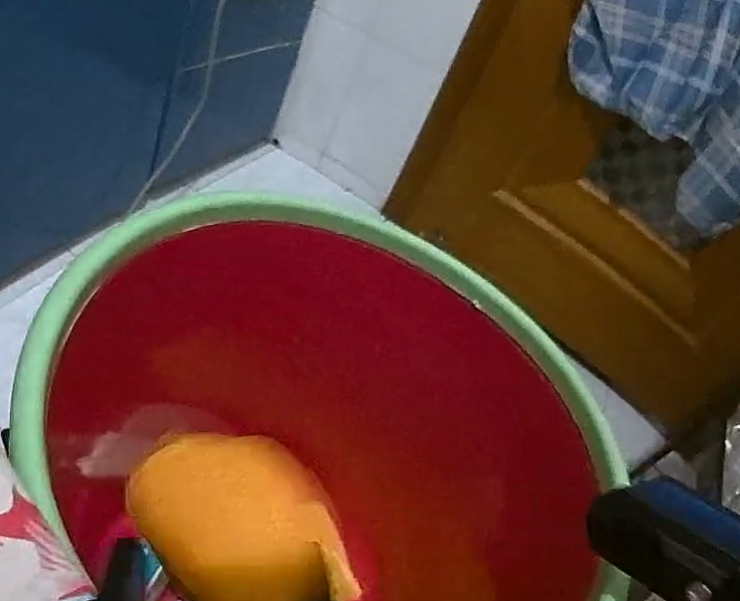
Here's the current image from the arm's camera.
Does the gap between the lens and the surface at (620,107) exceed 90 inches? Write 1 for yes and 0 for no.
0
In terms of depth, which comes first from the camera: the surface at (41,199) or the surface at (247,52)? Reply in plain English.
Between the surface at (41,199) and the surface at (247,52), the lens is nearest to the surface at (41,199).
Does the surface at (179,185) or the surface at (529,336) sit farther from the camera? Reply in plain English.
Comparing the surface at (529,336) and the surface at (179,185), the more distant object is the surface at (179,185).
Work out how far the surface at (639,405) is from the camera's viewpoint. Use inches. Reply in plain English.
The z-distance from the camera to the surface at (639,405) is 46.8 inches.
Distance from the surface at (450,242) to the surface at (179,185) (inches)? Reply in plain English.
Straight-line distance, the surface at (179,185) to the surface at (450,242): 20.8 inches.
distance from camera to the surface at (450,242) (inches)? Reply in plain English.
Measured from the camera, the surface at (450,242) is 47.6 inches away.
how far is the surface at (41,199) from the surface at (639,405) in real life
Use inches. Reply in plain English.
The surface at (639,405) and the surface at (41,199) are 45.6 inches apart.
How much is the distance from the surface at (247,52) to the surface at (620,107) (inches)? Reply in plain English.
The direct distance between the surface at (247,52) and the surface at (620,107) works out to 25.0 inches.
